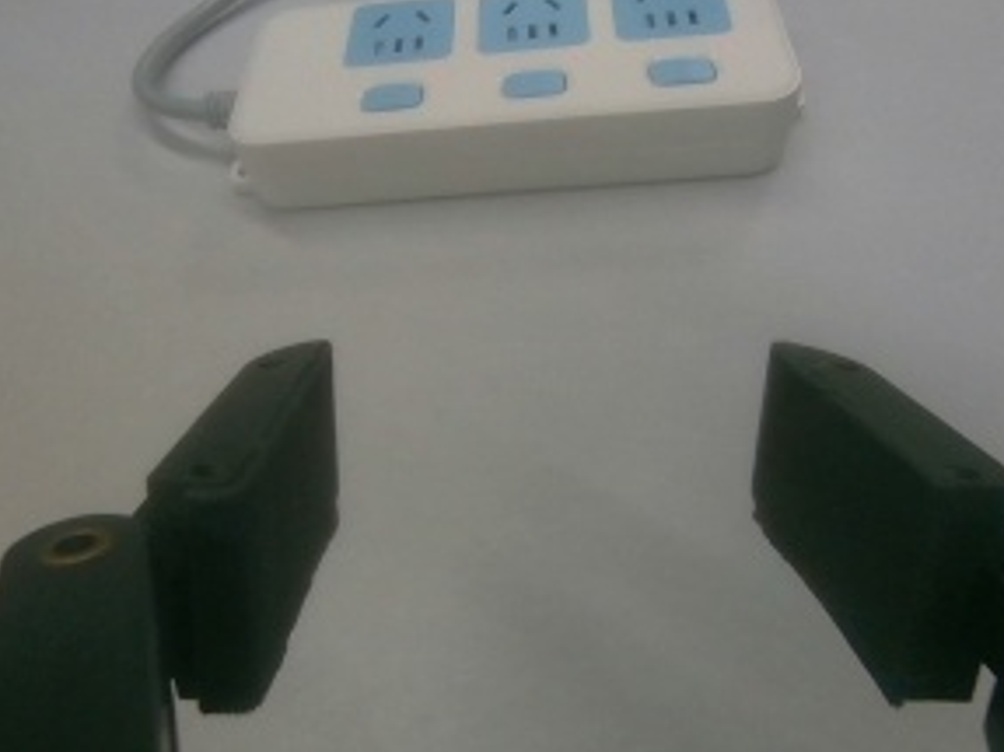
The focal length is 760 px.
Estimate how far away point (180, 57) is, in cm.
30.4
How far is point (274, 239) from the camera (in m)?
0.238
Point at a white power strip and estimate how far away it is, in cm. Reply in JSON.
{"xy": [610, 78], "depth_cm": 21.8}
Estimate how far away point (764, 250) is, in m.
0.213
